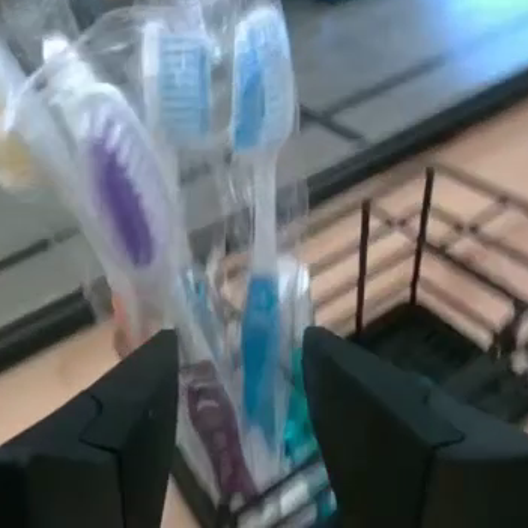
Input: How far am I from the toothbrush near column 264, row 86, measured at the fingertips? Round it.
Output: 0.06 m.
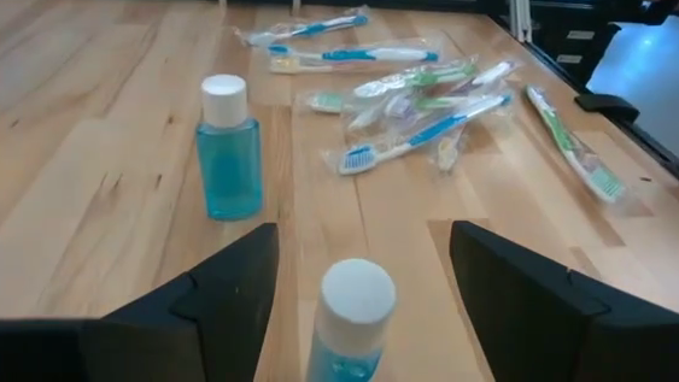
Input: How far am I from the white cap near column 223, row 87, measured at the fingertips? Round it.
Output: 0.13 m.
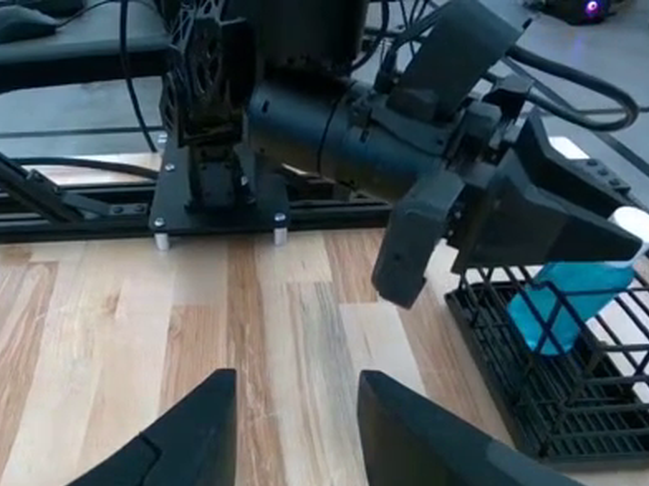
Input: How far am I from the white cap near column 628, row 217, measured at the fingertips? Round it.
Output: 0.23 m.
